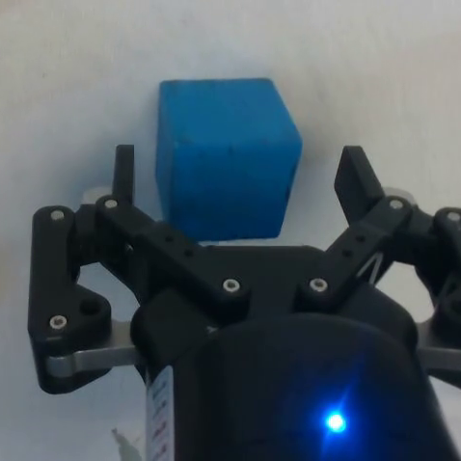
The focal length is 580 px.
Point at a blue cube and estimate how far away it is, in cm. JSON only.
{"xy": [226, 152], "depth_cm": 21.4}
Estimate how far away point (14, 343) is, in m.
0.348
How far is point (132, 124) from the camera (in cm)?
26.0
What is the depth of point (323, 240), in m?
0.325
